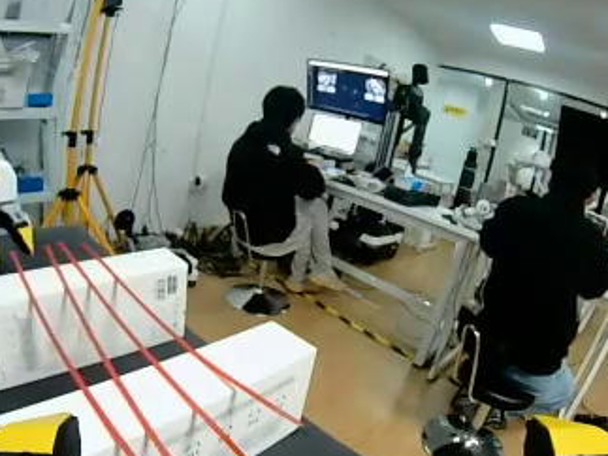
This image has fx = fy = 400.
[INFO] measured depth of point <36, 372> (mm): 350
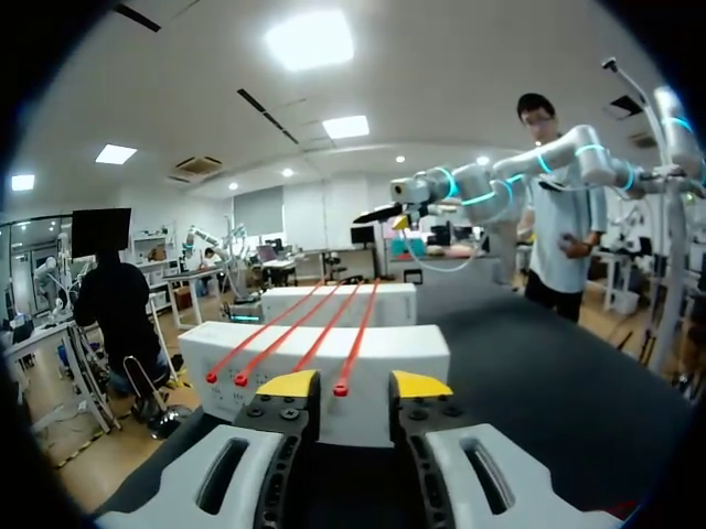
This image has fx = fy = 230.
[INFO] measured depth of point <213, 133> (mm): 2293
